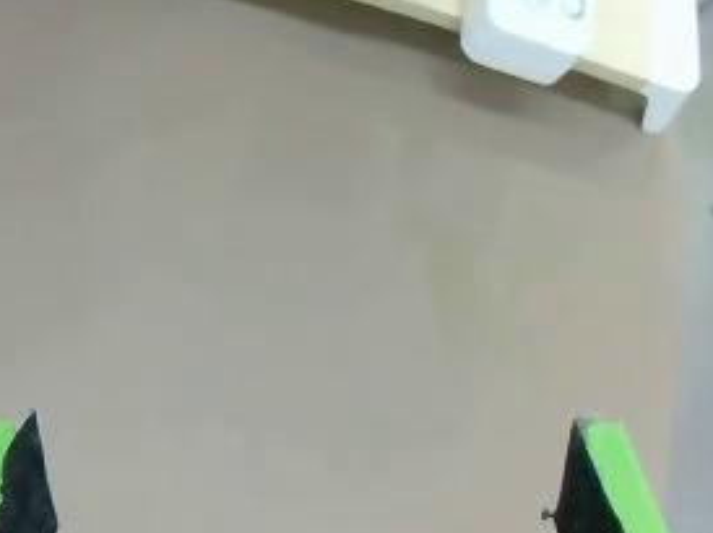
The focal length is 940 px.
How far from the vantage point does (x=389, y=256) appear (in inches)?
22.28

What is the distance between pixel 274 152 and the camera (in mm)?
563

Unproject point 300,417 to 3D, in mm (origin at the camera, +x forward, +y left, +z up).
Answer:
(523, 30, -84)

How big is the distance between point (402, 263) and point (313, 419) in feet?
0.360

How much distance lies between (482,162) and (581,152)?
78mm

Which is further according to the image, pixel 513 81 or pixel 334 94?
pixel 513 81

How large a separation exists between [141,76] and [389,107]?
6.19 inches

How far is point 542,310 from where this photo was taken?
58.7 cm

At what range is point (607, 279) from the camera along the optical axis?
60.7 centimetres

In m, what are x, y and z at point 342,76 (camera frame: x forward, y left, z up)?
(0.592, 0.008, 0.120)

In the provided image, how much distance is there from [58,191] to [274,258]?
0.427ft

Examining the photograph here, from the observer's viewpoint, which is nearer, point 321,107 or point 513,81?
point 321,107

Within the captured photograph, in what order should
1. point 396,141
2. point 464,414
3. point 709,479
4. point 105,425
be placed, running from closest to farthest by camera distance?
point 105,425 < point 464,414 < point 396,141 < point 709,479

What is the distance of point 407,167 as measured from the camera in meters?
0.587

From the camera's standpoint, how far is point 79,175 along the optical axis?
0.523 metres

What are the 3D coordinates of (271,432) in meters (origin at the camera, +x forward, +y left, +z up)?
(0.515, 0.046, -0.092)

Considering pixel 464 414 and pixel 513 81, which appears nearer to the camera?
pixel 464 414

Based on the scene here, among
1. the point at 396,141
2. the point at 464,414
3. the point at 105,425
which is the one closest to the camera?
the point at 105,425

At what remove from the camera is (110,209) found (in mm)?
523

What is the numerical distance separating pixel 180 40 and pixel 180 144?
0.071 meters

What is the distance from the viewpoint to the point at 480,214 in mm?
593

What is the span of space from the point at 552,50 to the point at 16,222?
0.324 meters

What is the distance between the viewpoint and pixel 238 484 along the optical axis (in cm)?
50.2
